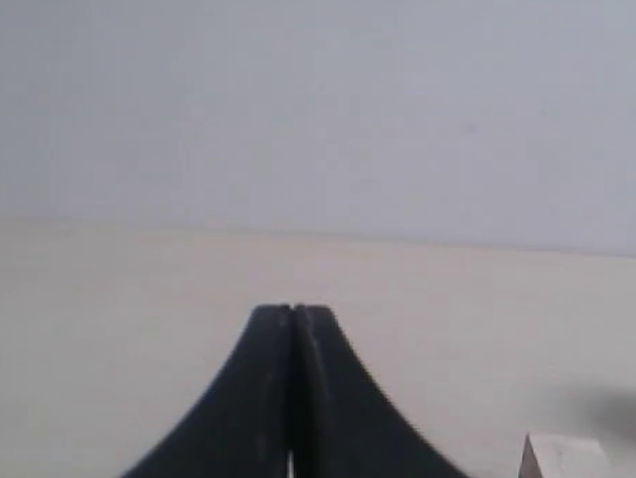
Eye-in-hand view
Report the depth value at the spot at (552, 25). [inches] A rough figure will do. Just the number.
23

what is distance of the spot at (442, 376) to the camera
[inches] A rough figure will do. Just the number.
20

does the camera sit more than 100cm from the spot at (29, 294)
No.

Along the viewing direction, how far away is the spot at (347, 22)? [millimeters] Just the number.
593

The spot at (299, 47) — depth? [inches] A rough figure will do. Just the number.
24

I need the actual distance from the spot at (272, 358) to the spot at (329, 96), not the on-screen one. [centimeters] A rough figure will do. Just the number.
55

